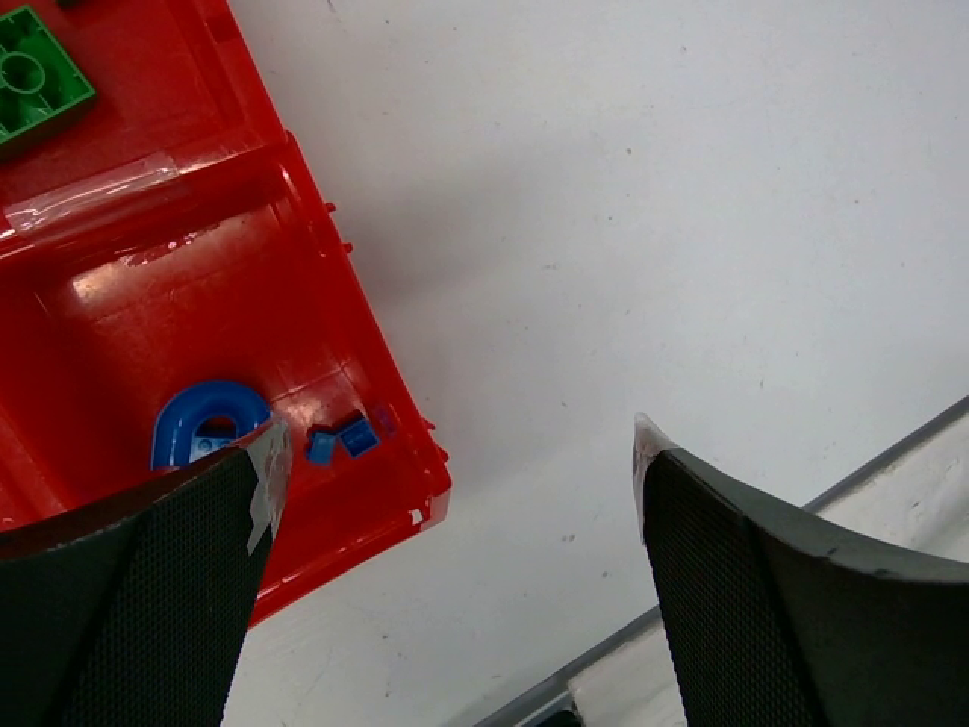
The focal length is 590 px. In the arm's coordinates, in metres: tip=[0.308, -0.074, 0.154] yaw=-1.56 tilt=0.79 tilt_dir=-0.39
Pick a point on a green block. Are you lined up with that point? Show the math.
Green block: at (46, 91)
Going straight down, the gripper lands at: (395, 383)
Offset right in the image ≈ -0.111 m
Offset up in the image ≈ 0.102 m
Image right, in the arm's axes = (cos(yaw), sin(yaw)) = (cos(-1.56), sin(-1.56)) = (0.011, -1.000)
Image up, in the arm's axes = (-sin(yaw), cos(yaw)) = (1.000, 0.011)
Move = offset right × image right + offset up × image up = -0.111 × (0.011, -1.000) + 0.102 × (1.000, 0.011) = (0.101, 0.112) m
New position = tip + move = (0.308, -0.074) + (0.101, 0.112) = (0.409, 0.038) m
Length of the move = √(0.101² + 0.112²) = 0.151 m
Lined up (within 0.02 m)? 0.151 ≥ 0.02, so no
